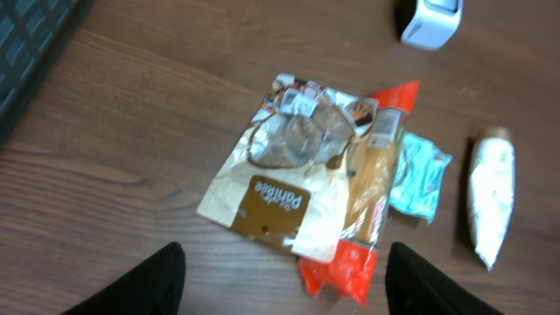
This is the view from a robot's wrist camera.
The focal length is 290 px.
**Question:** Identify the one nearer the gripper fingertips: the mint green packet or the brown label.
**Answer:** the brown label

